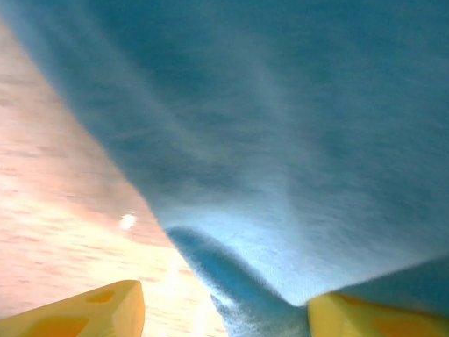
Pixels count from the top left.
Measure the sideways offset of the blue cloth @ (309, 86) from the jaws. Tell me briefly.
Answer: Roughly 1.2 cm to the right for the blue cloth @ (309, 86).
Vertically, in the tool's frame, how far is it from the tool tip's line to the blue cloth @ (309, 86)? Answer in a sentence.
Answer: That's 6.1 cm up, gripper frame.
